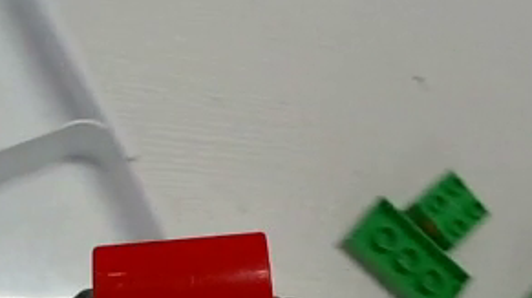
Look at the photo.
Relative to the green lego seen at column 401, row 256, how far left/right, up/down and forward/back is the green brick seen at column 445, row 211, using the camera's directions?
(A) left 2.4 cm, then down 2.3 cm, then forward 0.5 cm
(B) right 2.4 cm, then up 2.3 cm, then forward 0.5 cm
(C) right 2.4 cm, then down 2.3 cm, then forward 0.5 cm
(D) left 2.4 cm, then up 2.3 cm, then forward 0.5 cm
(B)
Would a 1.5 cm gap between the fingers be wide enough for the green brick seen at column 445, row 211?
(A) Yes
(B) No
(B)
